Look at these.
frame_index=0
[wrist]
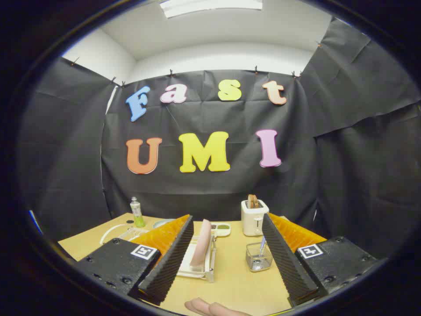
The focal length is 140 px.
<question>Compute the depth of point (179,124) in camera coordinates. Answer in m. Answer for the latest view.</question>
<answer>0.999 m</answer>
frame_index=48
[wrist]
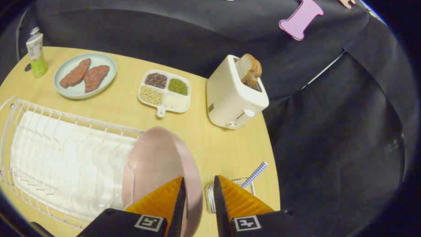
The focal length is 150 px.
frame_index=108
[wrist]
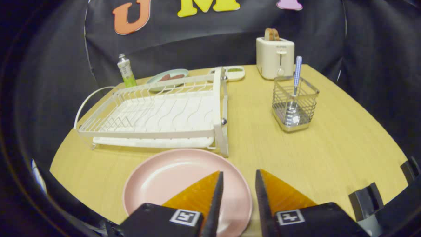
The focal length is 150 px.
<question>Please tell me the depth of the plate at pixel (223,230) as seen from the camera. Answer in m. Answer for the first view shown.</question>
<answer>0.648 m</answer>
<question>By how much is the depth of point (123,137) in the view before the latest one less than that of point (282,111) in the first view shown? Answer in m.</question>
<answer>0.642 m</answer>
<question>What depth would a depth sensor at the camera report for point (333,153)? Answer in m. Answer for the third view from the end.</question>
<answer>0.664 m</answer>
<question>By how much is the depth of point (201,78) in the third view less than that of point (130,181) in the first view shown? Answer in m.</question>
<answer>0.537 m</answer>
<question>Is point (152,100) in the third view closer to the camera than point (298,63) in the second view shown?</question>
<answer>yep</answer>
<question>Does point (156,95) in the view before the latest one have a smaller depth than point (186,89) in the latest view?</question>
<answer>yep</answer>
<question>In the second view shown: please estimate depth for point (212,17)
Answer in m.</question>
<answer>0.420 m</answer>
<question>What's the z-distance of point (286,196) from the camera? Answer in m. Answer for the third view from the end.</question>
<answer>0.890 m</answer>
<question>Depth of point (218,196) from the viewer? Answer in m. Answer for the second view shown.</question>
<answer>0.108 m</answer>
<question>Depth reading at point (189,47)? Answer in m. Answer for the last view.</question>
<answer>0.741 m</answer>
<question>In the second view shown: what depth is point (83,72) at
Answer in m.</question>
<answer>0.323 m</answer>
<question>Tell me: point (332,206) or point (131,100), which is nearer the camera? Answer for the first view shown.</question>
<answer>point (332,206)</answer>
